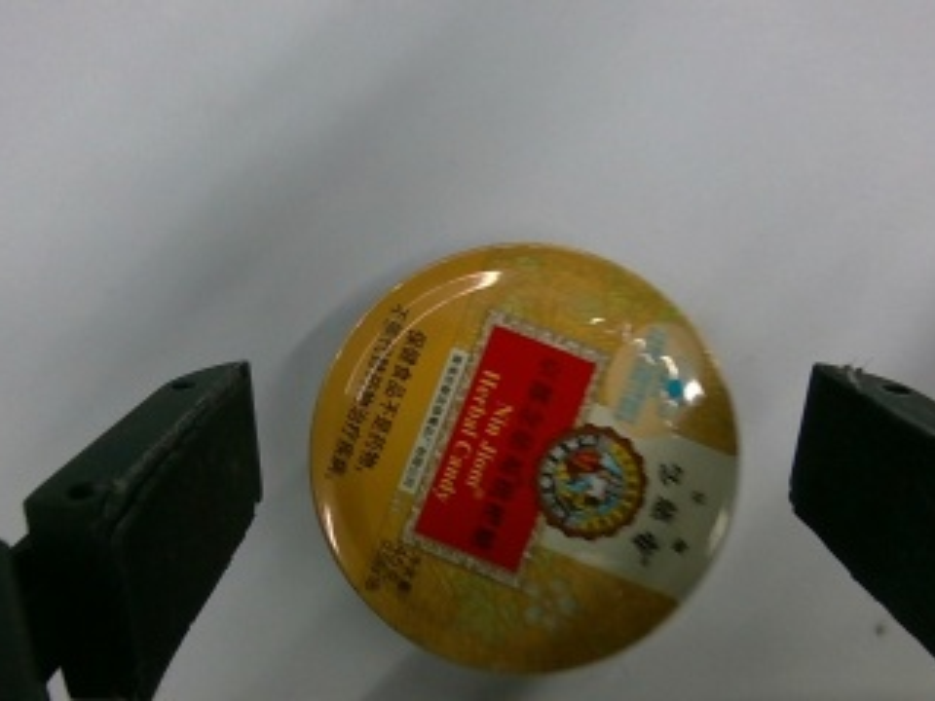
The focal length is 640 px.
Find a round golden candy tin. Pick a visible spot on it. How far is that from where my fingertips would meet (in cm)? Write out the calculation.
Where the fingertips would meet: at (524, 393), depth: about 11.4 cm
Round golden candy tin: at (524, 430), depth: about 10.1 cm
Forward = object depth - fingertip depth = 10.1 - 11.4 = -1.3 cm
Right of the fingertips: about -0.1 cm
Down from the fingertips: about 0.5 cm
Total distance = sqrt(forward^2 + right^2 + down^2) = sqrt((-1.3)^2 + (-0.1)^2 + 0.5^2) = 1.4 cm
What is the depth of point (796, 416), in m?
0.12
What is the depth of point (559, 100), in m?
0.13
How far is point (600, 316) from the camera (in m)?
0.10
